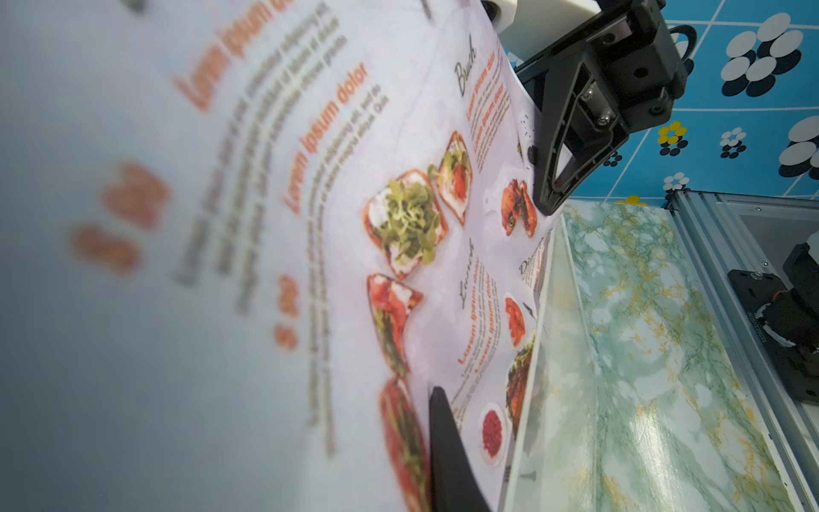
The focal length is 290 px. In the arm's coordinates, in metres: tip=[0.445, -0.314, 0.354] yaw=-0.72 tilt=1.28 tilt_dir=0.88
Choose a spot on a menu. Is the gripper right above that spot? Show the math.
Menu: at (280, 231)
Where the gripper would land: (423, 402)
Error right in the image ≈ -0.022 m
Error up in the image ≈ 0.009 m
Image right, in the arm's axes = (cos(yaw), sin(yaw)) = (cos(-0.72), sin(-0.72)) = (0.752, -0.659)
Image up, in the arm's axes = (-sin(yaw), cos(yaw)) = (0.659, 0.752)
Move = error right × image right + error up × image up = -0.022 × (0.752, -0.659) + 0.009 × (0.659, 0.752) = (-0.011, 0.021) m
Goal = tip + move = (0.445, -0.314) + (-0.011, 0.021) = (0.434, -0.293) m
Distance to move = √((-0.011)² + 0.021²) = 0.024 m
Lined up (within 0.02 m)? 0.024 ≥ 0.02, so no
